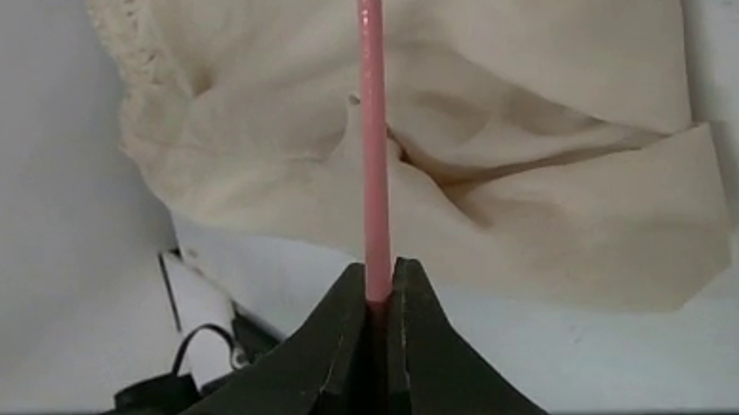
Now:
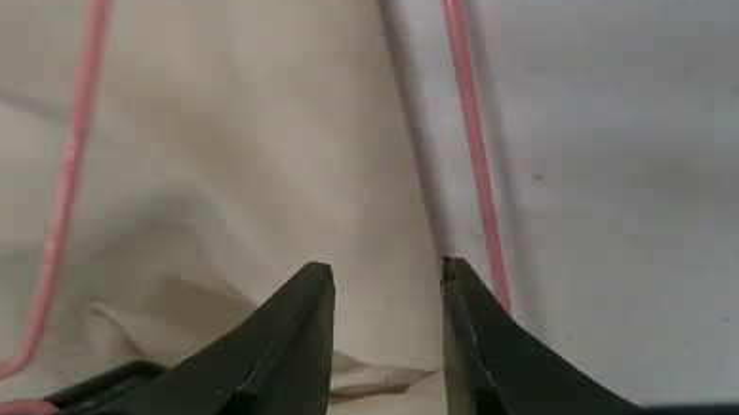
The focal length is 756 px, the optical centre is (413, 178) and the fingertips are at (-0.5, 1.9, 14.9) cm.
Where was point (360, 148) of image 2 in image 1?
out of view
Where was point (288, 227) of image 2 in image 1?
out of view
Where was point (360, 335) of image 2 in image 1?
[598, 94]
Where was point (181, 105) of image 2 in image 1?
out of view
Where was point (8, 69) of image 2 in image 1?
out of view
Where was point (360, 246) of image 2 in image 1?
out of view
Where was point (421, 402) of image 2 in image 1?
[655, 163]
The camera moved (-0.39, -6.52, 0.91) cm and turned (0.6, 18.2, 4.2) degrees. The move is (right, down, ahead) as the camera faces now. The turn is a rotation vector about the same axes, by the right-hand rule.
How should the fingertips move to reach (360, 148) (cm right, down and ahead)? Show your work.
In image 1: out of view, so can't triangulate
Depth by eye: about 18.8 cm
Right of the camera = (x - centre x) * depth / focal length = (360 - 413) * 18.8 / 756 = -1.3 cm
Down from the camera = (y - centre y) * depth / focal length = (148 - 178) * 18.8 / 756 = -0.7 cm
Offset = (right, down, depth) - fingertips = (-1.3, -0.7, 18.8) - (-0.5, 1.9, 14.9) = (-0.8, -2.6, 3.9) cm
Between the fingers? no
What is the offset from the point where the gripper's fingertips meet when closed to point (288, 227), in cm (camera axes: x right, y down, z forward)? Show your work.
In image 1: out of view, so can't triangulate
Depth by eye: about 19.4 cm
Right of the camera = (x - centre x) * depth / focal length = (288 - 413) * 19.4 / 756 = -3.2 cm
Down from the camera = (y - centre y) * depth / focal length = (227 - 178) * 19.4 / 756 = 1.3 cm
Offset = (right, down, depth) - fingertips = (-3.2, 1.3, 19.4) - (-0.5, 1.9, 14.9) = (-2.7, -0.6, 4.5) cm
Between the fingers? no
